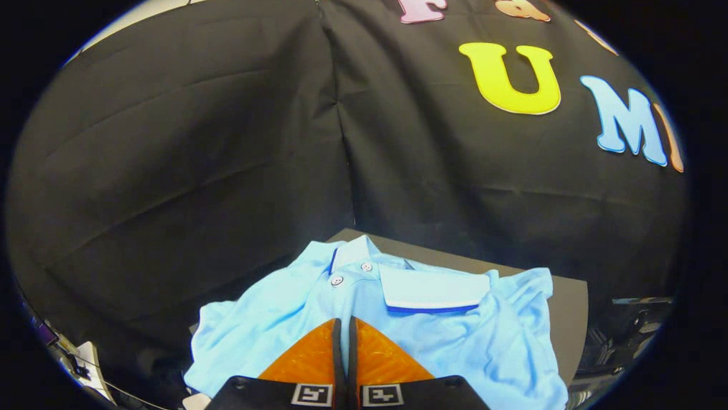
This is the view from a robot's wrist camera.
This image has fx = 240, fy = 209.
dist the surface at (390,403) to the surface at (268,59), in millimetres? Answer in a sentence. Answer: The straight-line distance between the surface at (390,403) and the surface at (268,59) is 888 mm.
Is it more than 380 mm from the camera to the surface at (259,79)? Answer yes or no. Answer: Yes
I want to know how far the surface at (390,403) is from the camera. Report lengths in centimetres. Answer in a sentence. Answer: The surface at (390,403) has a depth from the camera of 5.0 cm.
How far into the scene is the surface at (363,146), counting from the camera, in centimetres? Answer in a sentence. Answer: From the lens, the surface at (363,146) is about 83.1 cm away.
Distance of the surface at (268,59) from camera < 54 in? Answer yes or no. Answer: Yes
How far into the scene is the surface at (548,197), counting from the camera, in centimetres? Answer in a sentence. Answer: The camera sees the surface at (548,197) at a depth of 58.5 cm.
